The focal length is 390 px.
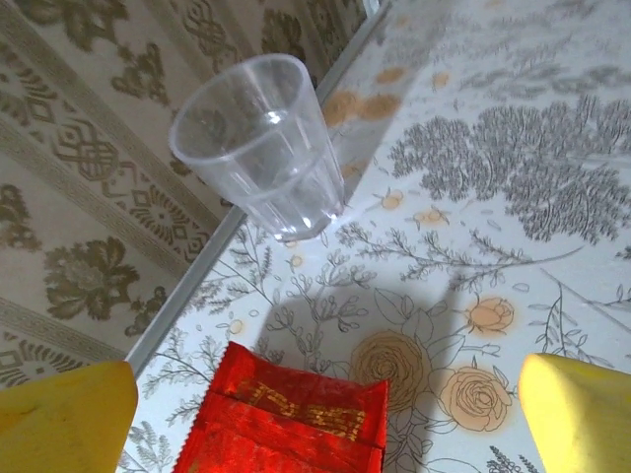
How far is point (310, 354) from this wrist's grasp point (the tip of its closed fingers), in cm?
11.7

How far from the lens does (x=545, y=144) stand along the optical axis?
8.83 inches

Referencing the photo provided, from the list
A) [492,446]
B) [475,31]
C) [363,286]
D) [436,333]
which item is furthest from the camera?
[475,31]

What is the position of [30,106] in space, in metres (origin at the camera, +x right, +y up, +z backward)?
(-0.178, 0.080, -0.234)

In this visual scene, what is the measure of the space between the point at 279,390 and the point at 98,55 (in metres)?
0.247

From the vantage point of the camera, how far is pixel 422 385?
0.580ft

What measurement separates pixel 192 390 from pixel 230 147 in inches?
5.81

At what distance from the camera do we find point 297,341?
0.702 ft

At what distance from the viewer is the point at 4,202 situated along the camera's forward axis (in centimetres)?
23.4

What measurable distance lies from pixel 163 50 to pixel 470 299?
0.280 meters

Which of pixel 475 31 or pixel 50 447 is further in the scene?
pixel 475 31

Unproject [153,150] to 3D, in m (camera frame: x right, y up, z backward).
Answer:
(-0.131, 0.069, -0.303)

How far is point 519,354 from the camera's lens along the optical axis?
0.169m

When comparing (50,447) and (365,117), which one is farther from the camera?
(365,117)

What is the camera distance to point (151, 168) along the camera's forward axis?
0.305 meters

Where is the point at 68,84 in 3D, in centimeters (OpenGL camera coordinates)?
(-16.3, 9.9, -24.7)

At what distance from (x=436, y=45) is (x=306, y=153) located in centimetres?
19.2

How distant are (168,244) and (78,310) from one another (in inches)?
3.31

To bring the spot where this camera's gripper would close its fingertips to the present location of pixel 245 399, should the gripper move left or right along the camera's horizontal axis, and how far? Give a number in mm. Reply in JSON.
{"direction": "left", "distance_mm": 37}

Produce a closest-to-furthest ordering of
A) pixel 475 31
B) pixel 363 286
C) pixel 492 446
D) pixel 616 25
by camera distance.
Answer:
pixel 492 446 < pixel 363 286 < pixel 616 25 < pixel 475 31

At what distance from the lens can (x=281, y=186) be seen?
8.27 inches

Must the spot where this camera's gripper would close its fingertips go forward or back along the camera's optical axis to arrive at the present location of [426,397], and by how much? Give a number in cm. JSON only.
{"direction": "forward", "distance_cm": 7.9}

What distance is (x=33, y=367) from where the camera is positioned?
26.8 cm

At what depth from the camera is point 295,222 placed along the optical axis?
0.802ft

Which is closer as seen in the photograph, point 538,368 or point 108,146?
point 538,368

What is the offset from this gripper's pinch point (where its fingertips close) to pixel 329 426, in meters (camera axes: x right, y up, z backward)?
(0.003, -0.045, -0.067)
